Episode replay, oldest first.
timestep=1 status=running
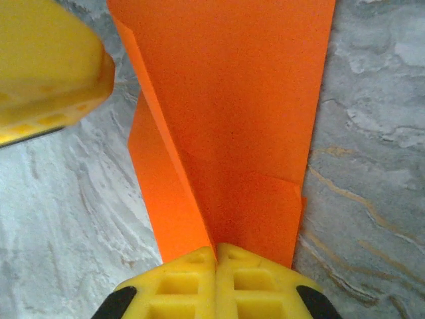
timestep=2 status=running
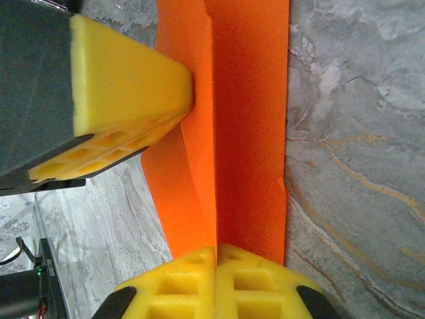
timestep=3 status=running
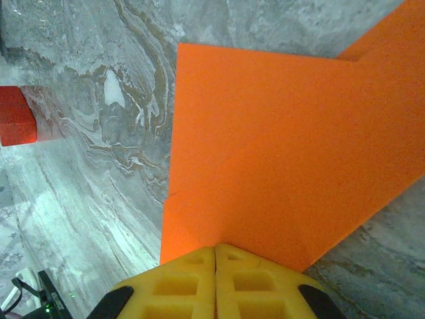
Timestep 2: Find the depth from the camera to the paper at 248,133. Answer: 91 millimeters
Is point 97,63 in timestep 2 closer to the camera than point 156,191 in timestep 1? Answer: yes
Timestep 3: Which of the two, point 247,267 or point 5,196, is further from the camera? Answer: point 5,196
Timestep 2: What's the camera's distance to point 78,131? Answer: 71 millimeters
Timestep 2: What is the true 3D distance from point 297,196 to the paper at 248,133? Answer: 27 millimeters
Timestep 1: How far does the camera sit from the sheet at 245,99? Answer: 98 millimeters
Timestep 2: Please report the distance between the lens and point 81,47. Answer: 72 millimeters
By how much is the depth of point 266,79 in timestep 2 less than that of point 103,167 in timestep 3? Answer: 70 millimeters
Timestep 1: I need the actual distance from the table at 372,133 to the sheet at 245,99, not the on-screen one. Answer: 44 millimeters
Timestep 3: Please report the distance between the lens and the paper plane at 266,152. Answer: 70 millimeters
